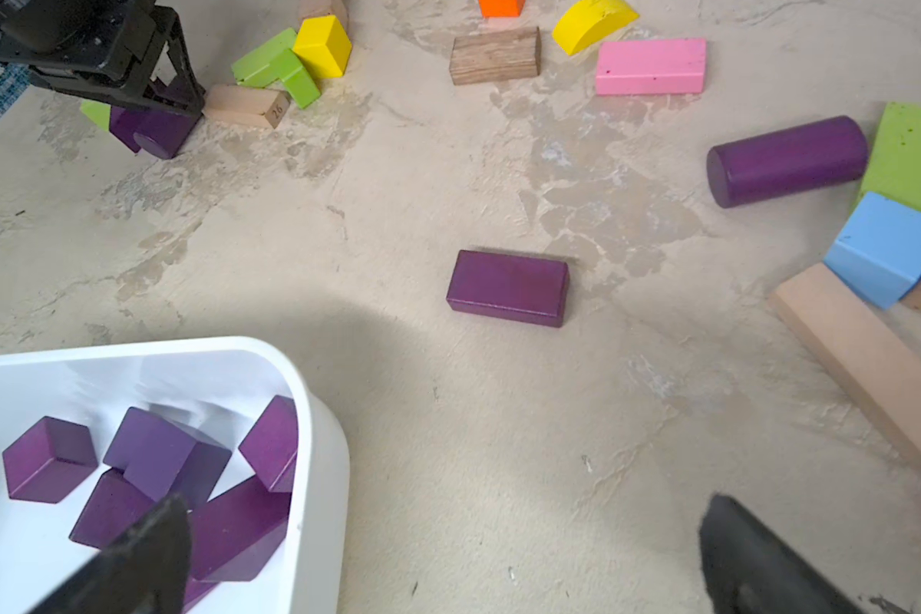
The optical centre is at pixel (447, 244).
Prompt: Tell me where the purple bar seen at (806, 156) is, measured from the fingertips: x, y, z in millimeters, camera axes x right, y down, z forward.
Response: (166, -87, 145)

